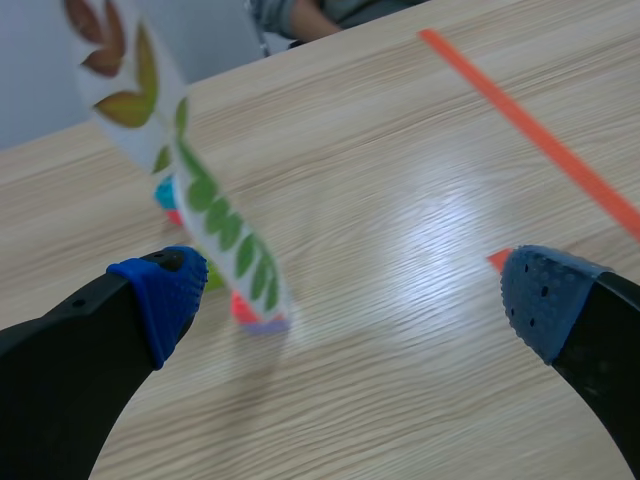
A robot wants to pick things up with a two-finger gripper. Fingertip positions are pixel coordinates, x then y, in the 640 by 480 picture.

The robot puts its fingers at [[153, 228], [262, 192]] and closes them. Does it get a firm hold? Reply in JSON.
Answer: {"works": true}

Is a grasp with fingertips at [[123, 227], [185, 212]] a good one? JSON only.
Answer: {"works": false, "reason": "finger_hits_object"}

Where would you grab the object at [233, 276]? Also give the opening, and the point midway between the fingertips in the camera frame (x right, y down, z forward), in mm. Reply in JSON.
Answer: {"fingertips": [[175, 219], [240, 201]], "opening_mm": 37, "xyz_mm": [-63, -21, 216]}

